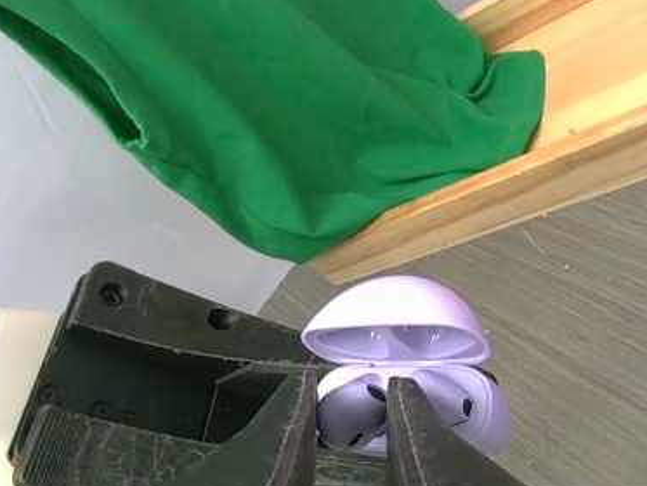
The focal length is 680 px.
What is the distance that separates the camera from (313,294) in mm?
663

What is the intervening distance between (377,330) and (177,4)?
0.410 m

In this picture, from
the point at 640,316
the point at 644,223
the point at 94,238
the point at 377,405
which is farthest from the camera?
the point at 94,238

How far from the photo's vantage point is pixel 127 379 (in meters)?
0.204

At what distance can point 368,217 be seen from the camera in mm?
565

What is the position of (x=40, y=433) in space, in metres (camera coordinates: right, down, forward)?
(-0.073, 0.050, 0.177)

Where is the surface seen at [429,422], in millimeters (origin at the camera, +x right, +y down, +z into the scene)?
(17, 29, 108)

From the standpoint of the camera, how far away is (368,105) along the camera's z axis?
0.584 meters

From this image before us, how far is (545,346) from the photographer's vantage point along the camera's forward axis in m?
0.449

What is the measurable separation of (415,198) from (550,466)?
0.242 metres

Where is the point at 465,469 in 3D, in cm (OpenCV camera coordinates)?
(1.9, 3.0, 8.7)

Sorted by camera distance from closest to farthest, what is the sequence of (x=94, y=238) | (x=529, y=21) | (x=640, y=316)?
(x=640, y=316) < (x=529, y=21) < (x=94, y=238)

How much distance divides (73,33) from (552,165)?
0.329m

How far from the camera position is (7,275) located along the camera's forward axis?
0.657 m

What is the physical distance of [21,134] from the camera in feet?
2.064

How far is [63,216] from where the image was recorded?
0.663 metres

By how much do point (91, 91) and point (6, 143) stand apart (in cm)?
19.2

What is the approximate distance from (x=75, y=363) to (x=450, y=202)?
37.2cm

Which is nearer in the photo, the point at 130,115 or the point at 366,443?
the point at 366,443

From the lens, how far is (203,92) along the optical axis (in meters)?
0.505

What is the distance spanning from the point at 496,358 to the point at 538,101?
0.772ft

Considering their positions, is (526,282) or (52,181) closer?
(526,282)

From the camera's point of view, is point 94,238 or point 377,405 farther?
point 94,238
